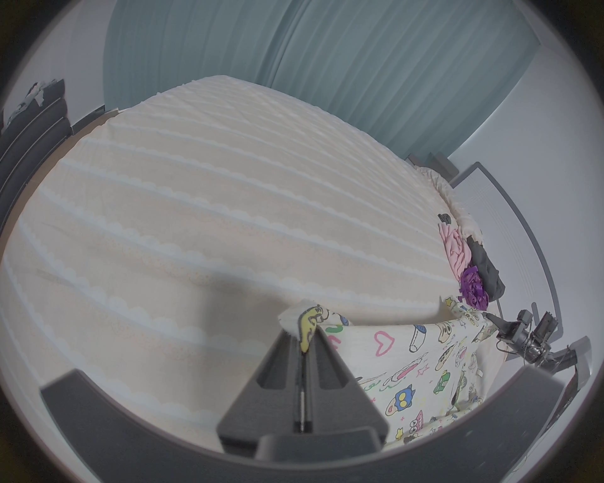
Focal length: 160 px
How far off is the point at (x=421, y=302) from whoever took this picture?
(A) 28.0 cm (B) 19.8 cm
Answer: A
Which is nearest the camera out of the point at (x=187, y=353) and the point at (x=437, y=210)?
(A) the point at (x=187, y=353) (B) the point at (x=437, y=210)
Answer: A
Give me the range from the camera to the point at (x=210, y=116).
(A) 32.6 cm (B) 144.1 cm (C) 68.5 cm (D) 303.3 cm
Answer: A
